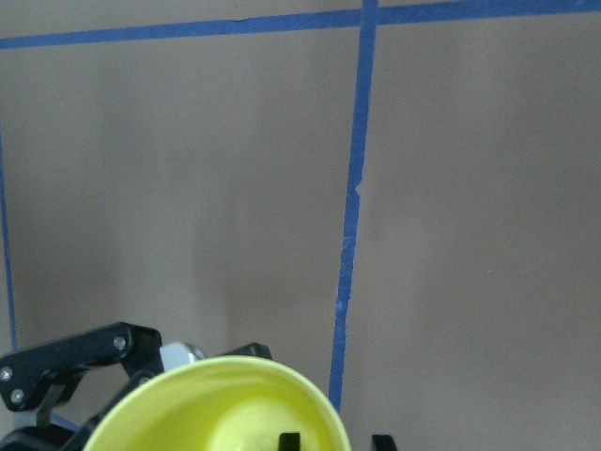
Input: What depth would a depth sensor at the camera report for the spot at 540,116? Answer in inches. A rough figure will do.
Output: 9in.
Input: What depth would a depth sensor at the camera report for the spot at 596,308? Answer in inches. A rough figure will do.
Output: 9in.
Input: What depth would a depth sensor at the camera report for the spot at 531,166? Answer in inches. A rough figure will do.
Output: 9in.
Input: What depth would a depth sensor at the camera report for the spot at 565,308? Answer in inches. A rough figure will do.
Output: 9in.
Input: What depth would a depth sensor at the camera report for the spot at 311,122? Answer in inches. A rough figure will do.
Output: 11in.
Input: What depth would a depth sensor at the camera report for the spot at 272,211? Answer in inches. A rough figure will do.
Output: 12in.
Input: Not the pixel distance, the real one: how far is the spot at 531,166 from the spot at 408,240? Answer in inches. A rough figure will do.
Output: 3in.
